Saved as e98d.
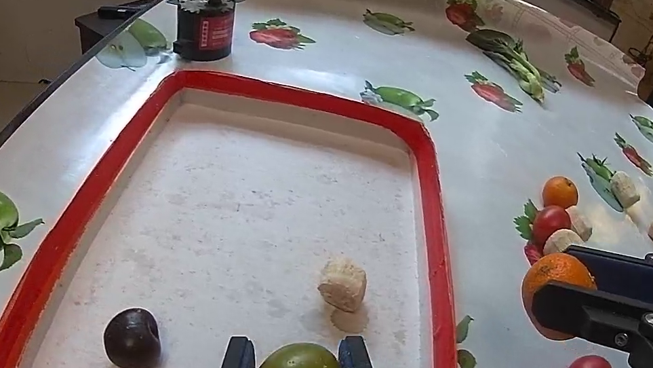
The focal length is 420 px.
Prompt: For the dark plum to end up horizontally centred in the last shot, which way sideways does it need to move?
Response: Right.

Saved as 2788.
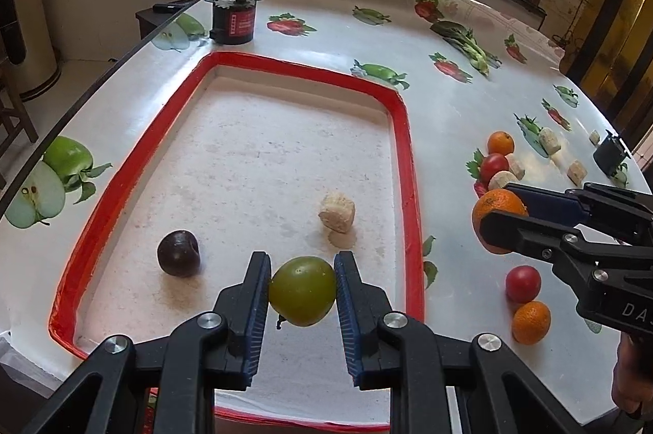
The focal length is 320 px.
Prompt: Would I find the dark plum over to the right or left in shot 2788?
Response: Left.

